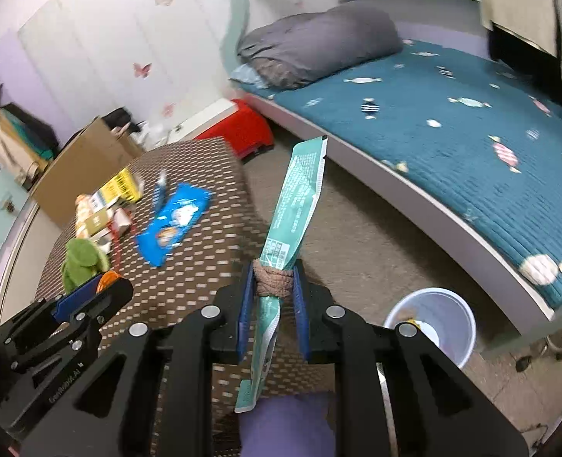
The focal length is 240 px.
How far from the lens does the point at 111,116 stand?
1.034 m

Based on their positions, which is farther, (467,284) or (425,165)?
(467,284)

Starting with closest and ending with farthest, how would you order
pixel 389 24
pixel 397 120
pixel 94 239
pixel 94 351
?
pixel 94 351 < pixel 94 239 < pixel 397 120 < pixel 389 24

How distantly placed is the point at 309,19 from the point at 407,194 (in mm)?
1253

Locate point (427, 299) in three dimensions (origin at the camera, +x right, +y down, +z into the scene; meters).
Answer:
(0.389, 0.197, 0.529)

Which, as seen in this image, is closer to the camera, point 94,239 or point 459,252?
point 94,239

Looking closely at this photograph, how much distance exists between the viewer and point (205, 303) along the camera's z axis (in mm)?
175

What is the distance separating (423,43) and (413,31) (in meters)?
0.147

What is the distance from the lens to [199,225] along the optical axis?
0.233m

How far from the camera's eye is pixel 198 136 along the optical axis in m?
1.267

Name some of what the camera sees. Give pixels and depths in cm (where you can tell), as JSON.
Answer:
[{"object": "brown knotted cord", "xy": [274, 282]}, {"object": "teal bed", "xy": [464, 143], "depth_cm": 49.0}, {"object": "cardboard box", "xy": [79, 167], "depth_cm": 70.7}, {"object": "long teal wrapper", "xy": [297, 197], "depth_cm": 11.8}, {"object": "pale bin", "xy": [432, 323], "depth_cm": 61.8}]

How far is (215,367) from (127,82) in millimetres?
1676

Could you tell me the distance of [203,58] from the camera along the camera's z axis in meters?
1.222

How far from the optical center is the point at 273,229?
12.0 cm

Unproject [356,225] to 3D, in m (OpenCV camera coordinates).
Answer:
(0.324, -0.007, 0.986)

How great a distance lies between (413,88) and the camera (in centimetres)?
73.1

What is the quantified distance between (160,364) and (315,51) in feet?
4.058

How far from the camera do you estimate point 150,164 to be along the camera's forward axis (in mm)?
388
